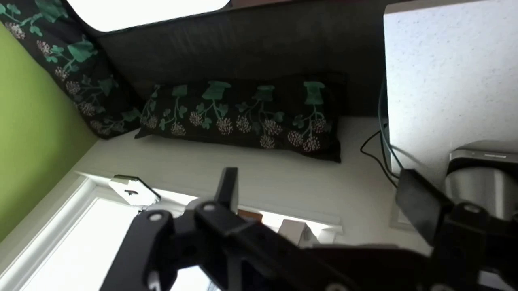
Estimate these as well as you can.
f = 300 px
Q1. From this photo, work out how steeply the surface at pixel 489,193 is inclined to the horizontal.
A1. 84°

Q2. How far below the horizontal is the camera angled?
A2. 35°

